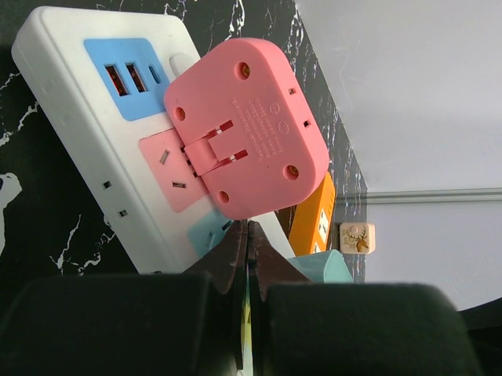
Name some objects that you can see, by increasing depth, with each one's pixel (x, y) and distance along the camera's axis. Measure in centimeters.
- white power strip: [100, 79], 11.1 cm
- pink plastic adapter: [245, 124], 11.7 cm
- orange box: [308, 234], 35.5 cm

